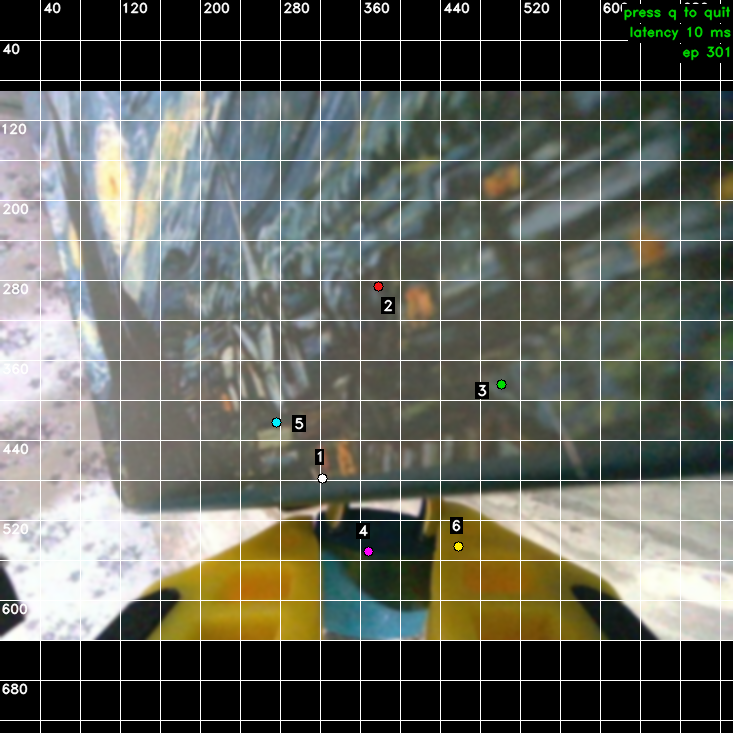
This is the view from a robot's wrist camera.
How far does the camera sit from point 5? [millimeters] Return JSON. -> {"answer_mm": 69}
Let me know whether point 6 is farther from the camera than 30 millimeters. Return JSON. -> {"answer": true}
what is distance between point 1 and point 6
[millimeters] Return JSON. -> {"answer_mm": 27}
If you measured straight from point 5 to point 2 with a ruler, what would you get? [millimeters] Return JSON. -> {"answer_mm": 28}
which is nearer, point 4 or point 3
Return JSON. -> {"answer": "point 3"}
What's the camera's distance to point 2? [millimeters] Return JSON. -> {"answer_mm": 55}
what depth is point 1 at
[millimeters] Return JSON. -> {"answer_mm": 65}
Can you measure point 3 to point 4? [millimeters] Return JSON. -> {"answer_mm": 47}
